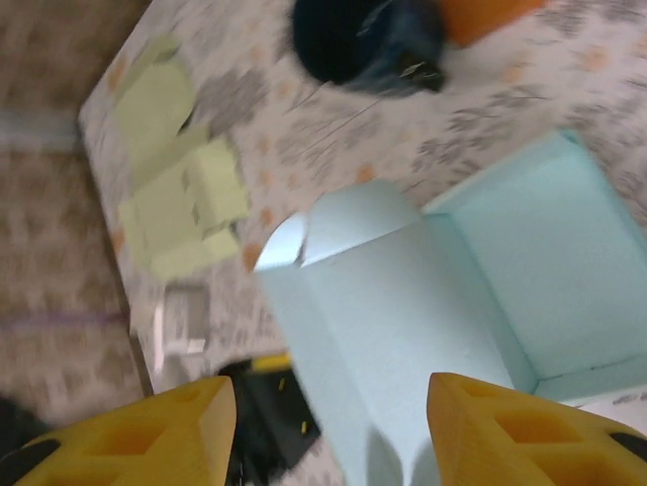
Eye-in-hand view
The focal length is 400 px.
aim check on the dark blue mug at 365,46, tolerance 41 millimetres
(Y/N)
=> N
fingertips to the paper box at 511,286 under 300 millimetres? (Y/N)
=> Y
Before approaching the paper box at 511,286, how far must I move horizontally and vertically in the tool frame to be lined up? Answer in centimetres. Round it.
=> right 14 centimetres, then down 8 centimetres
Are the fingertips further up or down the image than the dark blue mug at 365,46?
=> down
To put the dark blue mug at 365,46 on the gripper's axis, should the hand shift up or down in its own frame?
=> up
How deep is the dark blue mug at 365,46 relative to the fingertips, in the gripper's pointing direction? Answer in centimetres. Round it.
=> 29 centimetres
